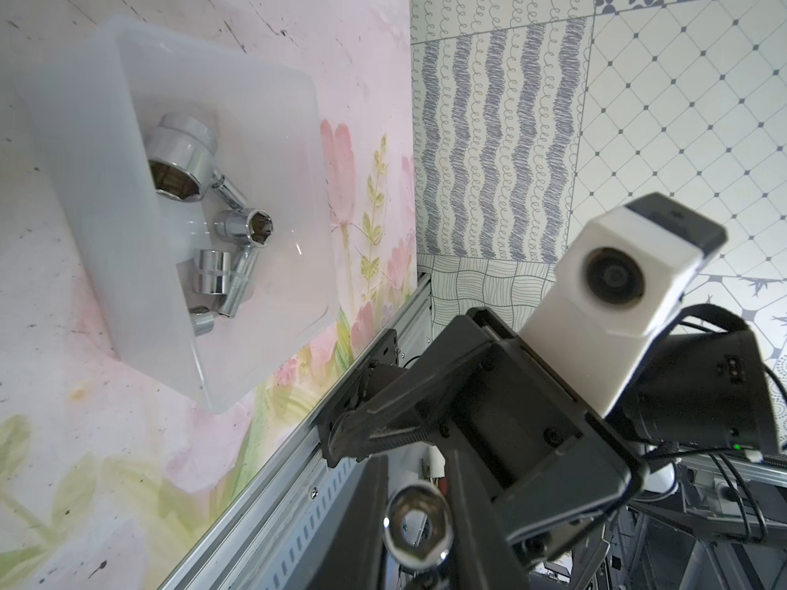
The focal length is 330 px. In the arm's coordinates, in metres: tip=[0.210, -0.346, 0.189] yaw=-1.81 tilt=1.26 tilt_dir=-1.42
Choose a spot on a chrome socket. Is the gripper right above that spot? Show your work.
Chrome socket: at (418, 526)
Where the gripper would land: (57, 393)
Gap right in the image ≈ -0.025 m (as if seen from straight overhead; perspective puts the point's pixel right of the landing spot)
Gap up in the image ≈ 0.007 m (as if seen from straight overhead; perspective puts the point's pixel below the landing spot)
Image right, in the arm's axes = (cos(yaw), sin(yaw)) = (cos(-1.81), sin(-1.81)) = (-0.237, -0.972)
Image up, in the arm's axes = (-sin(yaw), cos(yaw)) = (0.972, -0.237)
Move = gap right * image right + gap up * image up = -0.025 * (-0.237, -0.972) + 0.007 * (0.972, -0.237) = (0.013, 0.023) m
Target = tip + move = (0.210, -0.346) + (0.013, 0.023) = (0.223, -0.323) m
Length of the move = sqrt(0.013^2 + 0.023^2) = 0.026 m
Lined up (within 0.02 m)? 0.026 >= 0.02, so no
